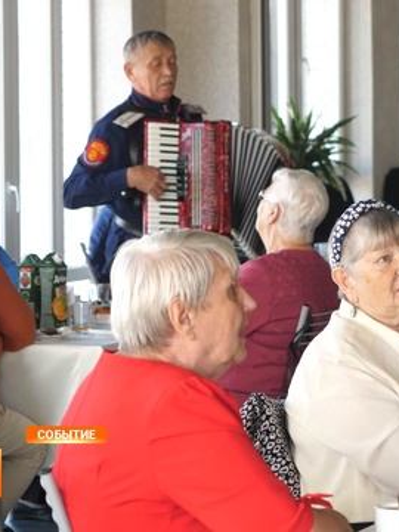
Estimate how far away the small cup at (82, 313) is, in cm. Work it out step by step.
Opposite edges: (80, 299), (80, 330)
Real size ≈ 10.8 cm
Size in the image = 330 - 299 = 31 px
Focal length ≈ 2490 px
Distance from the camera = focal length · real size / size in the image = 2490 · 10.8 / 31 = 867.5 cm
